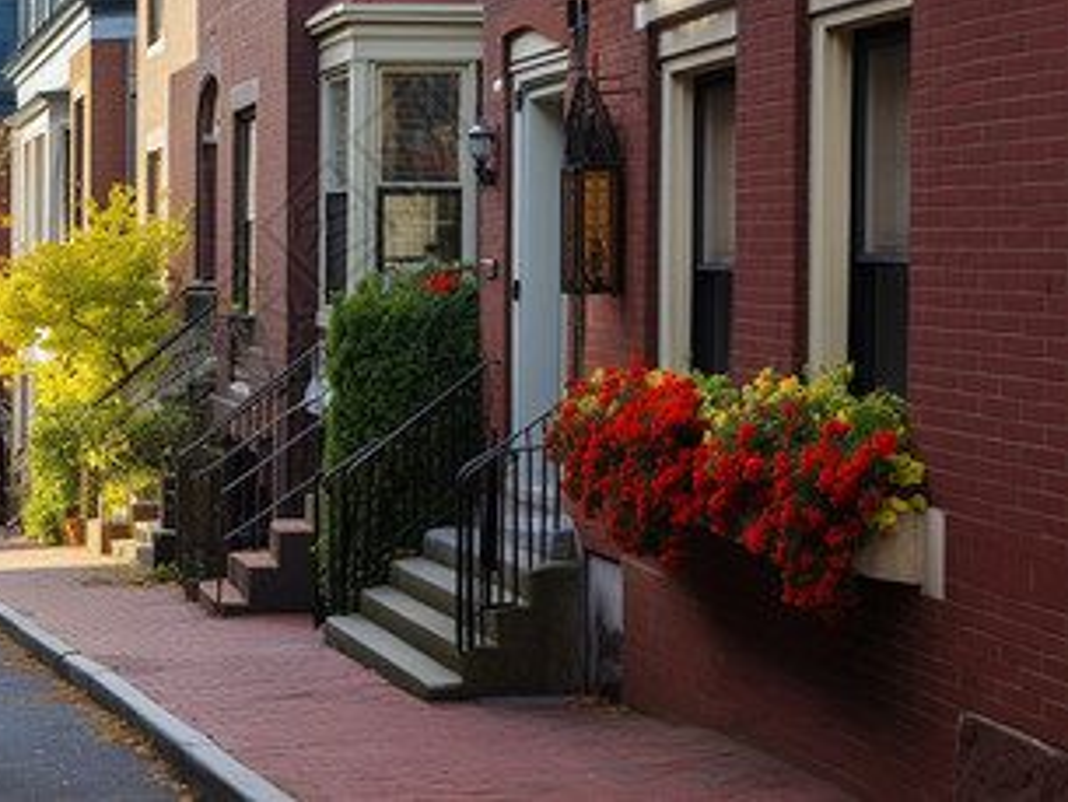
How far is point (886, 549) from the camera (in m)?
8.609
